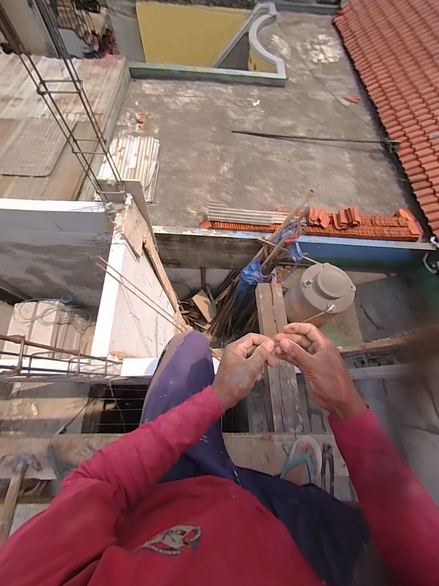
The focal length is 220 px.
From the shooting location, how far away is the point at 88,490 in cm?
26.3

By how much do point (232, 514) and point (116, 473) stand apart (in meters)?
0.182

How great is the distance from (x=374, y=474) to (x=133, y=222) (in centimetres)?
139.7

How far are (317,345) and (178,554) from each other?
307 millimetres

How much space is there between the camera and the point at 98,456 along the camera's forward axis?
0.327 m

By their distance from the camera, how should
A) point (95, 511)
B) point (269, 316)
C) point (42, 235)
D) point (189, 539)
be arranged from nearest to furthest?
1. point (189, 539)
2. point (95, 511)
3. point (269, 316)
4. point (42, 235)

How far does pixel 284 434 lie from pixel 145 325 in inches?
47.73

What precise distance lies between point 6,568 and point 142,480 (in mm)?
169

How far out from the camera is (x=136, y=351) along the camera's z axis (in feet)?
4.482

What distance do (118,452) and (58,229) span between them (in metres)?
2.004

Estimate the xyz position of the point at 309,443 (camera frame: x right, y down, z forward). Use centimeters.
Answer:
(31.0, 52.2, 75.9)

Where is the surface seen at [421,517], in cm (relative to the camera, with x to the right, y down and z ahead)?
(24.8, 27.4, 26.8)

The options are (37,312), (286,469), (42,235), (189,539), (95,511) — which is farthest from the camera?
(37,312)

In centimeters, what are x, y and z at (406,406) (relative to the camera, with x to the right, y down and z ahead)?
(71.3, 43.4, 83.4)

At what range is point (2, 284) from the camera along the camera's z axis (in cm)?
204.4

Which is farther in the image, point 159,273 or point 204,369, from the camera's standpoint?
point 159,273

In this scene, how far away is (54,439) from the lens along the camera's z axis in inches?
28.98

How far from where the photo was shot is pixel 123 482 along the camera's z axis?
306 millimetres

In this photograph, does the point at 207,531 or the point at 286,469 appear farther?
the point at 286,469

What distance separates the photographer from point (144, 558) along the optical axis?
19.4 cm

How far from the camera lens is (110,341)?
1021 mm

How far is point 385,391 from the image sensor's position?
3.054ft

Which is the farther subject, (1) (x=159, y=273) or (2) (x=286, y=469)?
(1) (x=159, y=273)
